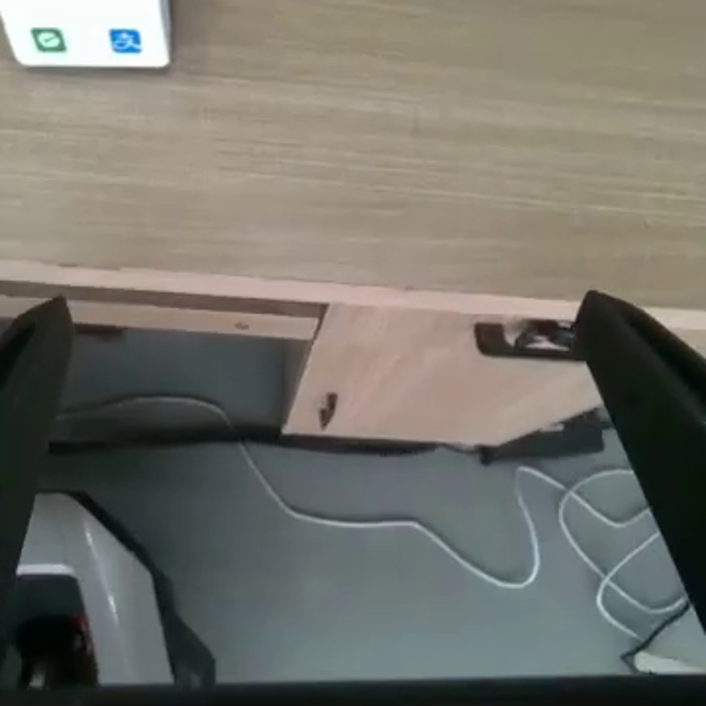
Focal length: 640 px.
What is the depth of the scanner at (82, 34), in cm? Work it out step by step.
Real size ≈ 9.6 cm
Endpoints: (6, 34), (169, 34)
Size in pixels = 169 - 6 = 163 px
Distance from the camera = focal length · real size / size in pixels = 640 · 9.6 / 163 = 37.7 cm
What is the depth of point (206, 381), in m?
1.07
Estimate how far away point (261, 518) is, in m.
1.03
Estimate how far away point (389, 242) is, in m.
0.38
